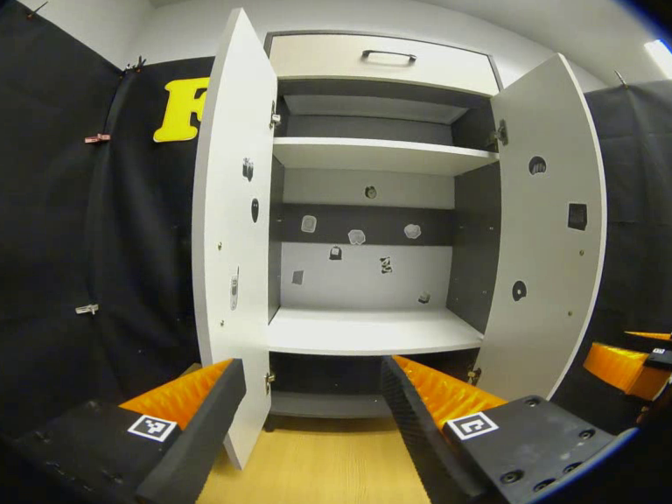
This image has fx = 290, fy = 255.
Compute the depth of the spot at pixel (x=307, y=372) in camera coordinates.
69 cm.
What's the camera depth reading for the spot at pixel (x=308, y=211)?
Looks like 73 cm.
Can you tell me which is farther away, the spot at pixel (x=512, y=60) or the spot at pixel (x=276, y=73)?
The spot at pixel (x=512, y=60) is deeper.
Please determine whether the dark handle at (x=388, y=54) is closer to the camera than the spot at pixel (x=230, y=108). Return a boolean.
false
Find the depth of the white shoe cabinet at (x=365, y=153).
54 cm or so.
